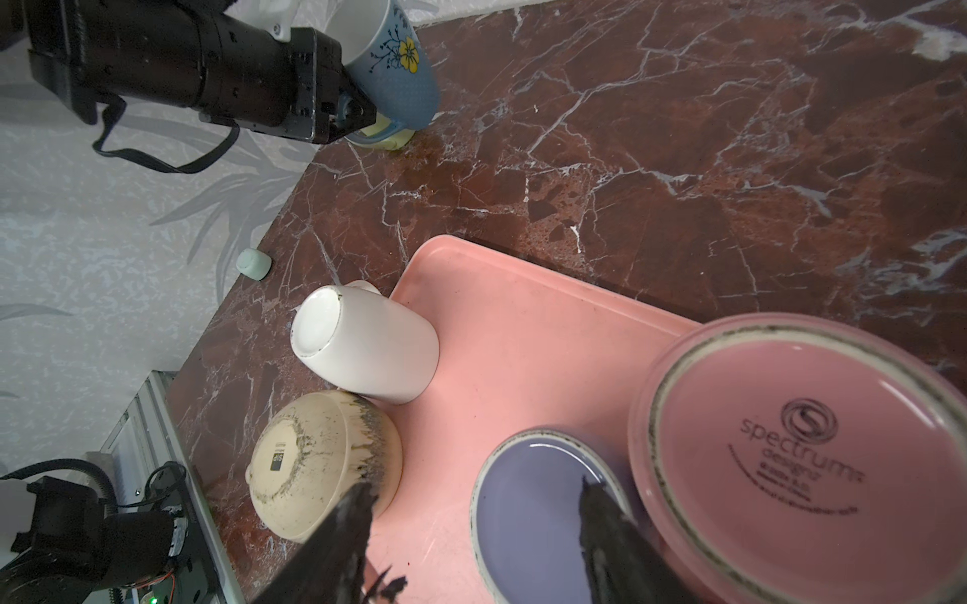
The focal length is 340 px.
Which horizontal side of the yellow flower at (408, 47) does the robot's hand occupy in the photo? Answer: right
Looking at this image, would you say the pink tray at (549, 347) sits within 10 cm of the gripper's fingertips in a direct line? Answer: nope
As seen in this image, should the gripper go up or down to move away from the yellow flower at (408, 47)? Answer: down
